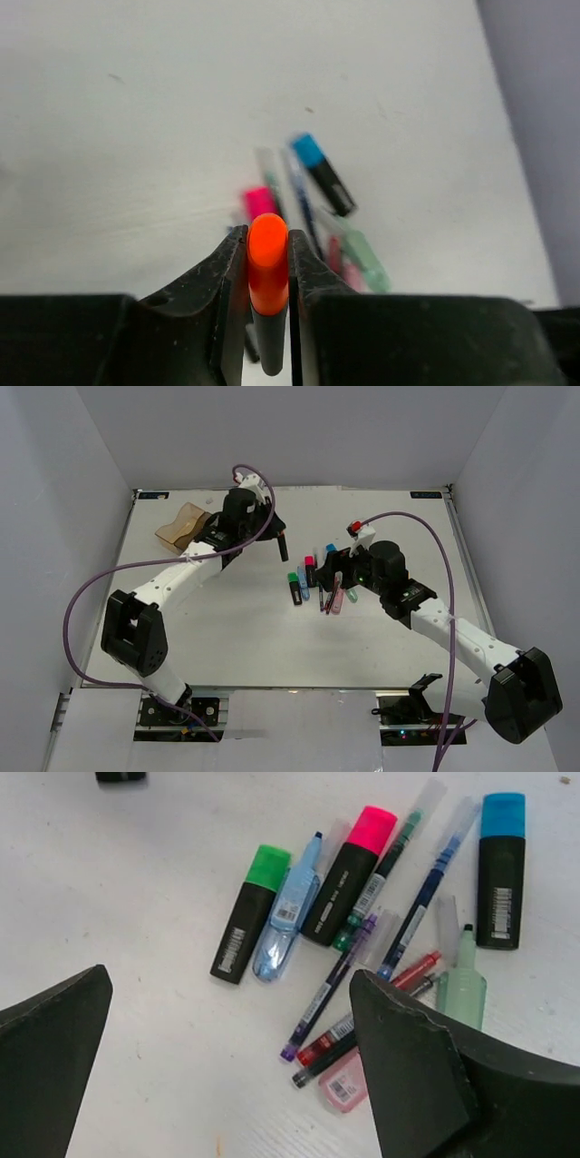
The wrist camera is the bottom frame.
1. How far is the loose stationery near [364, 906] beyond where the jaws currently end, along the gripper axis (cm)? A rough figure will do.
Close to 13 cm.
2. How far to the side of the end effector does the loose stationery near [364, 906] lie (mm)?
My estimate is 85 mm to the right.
